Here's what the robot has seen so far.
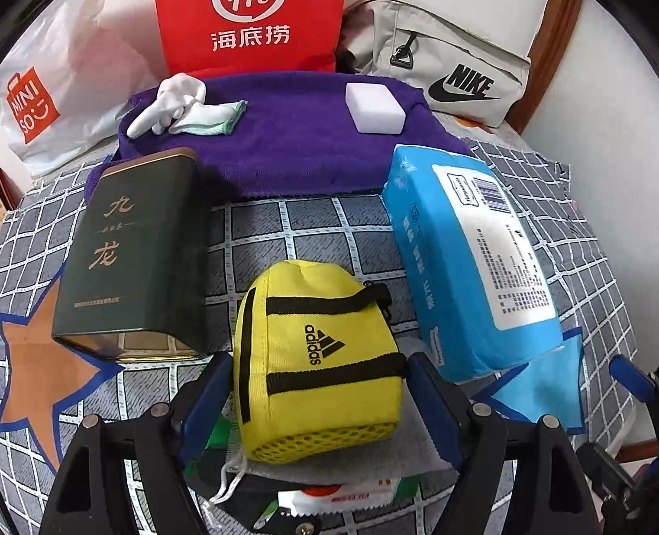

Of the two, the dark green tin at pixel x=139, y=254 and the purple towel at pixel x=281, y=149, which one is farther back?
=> the purple towel
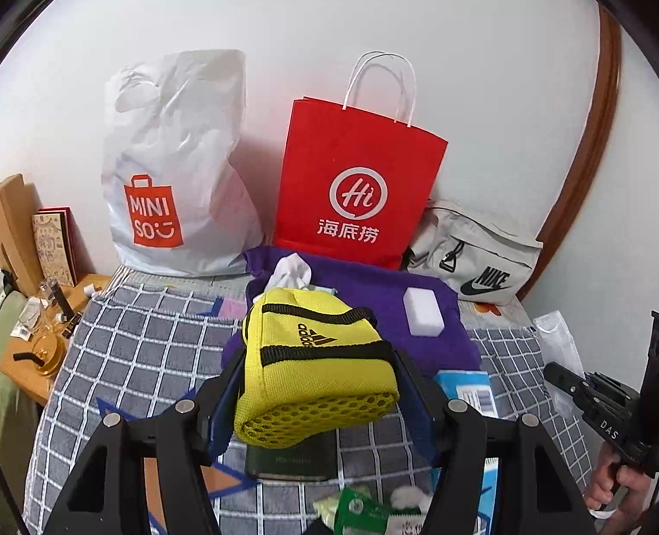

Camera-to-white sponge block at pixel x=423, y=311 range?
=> about 0.40 metres
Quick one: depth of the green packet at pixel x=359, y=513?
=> about 0.17 metres
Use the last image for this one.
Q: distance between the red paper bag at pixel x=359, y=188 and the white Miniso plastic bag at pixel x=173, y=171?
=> about 0.25 metres
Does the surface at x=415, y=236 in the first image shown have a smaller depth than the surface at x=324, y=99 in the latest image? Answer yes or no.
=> yes
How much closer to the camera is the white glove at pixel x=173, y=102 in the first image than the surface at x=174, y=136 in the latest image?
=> 0.03 metres
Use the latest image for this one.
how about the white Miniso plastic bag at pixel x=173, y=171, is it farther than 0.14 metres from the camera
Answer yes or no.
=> yes
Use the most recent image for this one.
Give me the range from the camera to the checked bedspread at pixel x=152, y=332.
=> about 0.29 metres
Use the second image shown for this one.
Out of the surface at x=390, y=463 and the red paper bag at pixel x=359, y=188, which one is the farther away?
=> the red paper bag at pixel x=359, y=188
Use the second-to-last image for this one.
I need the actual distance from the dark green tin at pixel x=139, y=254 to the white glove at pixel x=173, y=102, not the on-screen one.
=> about 0.20 metres
